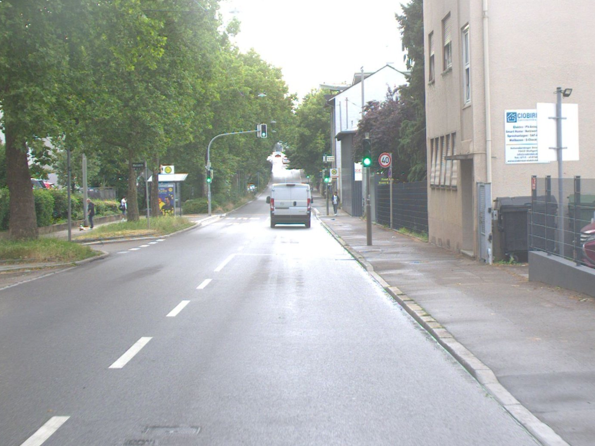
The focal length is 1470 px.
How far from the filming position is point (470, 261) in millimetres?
33643

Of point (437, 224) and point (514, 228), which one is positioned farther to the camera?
point (437, 224)

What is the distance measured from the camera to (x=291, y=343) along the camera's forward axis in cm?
1609

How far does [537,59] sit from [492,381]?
21.4 meters

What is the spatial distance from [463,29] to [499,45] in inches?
163

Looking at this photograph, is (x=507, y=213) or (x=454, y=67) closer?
(x=507, y=213)

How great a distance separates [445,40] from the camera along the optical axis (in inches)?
1712

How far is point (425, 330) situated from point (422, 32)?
3091 centimetres

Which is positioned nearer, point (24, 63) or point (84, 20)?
point (24, 63)

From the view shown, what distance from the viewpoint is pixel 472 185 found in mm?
36360

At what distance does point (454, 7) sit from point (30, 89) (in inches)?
486

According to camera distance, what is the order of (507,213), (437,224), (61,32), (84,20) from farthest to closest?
(437,224), (84,20), (61,32), (507,213)

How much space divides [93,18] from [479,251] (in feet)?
37.5

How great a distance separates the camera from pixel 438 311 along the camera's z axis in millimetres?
19300

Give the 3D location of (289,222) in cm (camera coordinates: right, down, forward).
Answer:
(-42, -4, 7397)

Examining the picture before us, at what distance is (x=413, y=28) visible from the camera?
48.1 meters

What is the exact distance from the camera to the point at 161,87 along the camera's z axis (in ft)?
197

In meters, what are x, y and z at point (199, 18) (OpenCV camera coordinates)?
(-4.02, -8.36, 60.79)

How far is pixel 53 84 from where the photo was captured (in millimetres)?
34062

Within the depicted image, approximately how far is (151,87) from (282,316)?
40.8 metres

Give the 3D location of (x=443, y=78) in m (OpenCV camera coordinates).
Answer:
(4.32, -4.24, 43.63)

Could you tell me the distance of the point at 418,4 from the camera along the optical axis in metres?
48.1

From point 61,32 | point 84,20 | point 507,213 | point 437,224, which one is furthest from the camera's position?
point 437,224
